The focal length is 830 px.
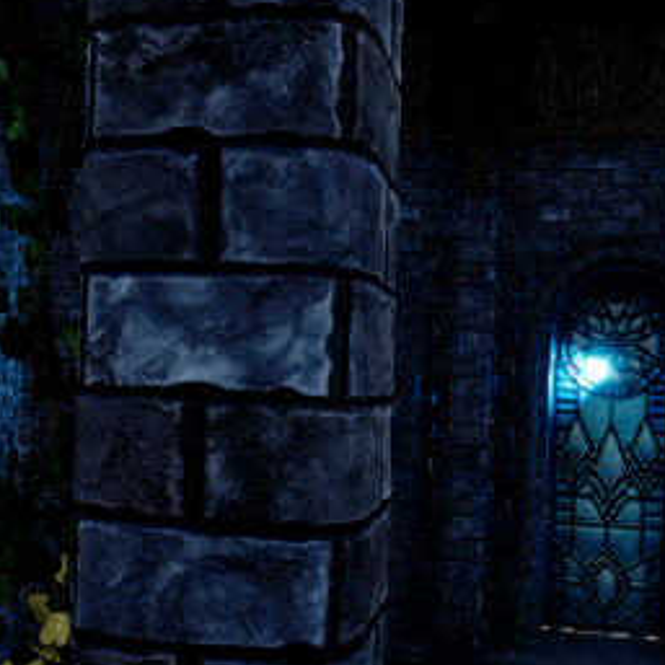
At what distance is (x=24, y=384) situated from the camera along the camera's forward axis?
30.6ft

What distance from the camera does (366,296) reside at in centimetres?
134

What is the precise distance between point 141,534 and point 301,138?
0.66 meters

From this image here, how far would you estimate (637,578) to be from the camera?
8624 mm

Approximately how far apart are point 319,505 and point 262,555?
0.38 feet

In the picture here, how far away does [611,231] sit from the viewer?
336 inches

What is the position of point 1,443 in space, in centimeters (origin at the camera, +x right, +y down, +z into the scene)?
(-514, 176, 1293)

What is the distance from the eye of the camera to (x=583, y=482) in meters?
8.81

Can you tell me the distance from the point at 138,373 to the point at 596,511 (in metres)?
8.30

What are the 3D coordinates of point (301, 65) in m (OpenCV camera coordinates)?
(-0.05, -0.40, 1.29)

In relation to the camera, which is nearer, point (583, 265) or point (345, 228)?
point (345, 228)

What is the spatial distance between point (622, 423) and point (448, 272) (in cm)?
246

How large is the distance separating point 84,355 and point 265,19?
60 cm

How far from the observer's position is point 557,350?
896 cm

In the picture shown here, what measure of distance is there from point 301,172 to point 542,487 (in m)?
7.75

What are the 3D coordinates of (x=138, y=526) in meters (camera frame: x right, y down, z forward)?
(-0.30, 0.31, 1.30)

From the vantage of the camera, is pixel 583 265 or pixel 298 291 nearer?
pixel 298 291

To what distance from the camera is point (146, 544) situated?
1291 millimetres

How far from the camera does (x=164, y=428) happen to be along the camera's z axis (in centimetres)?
130

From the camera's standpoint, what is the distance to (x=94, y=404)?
1336mm
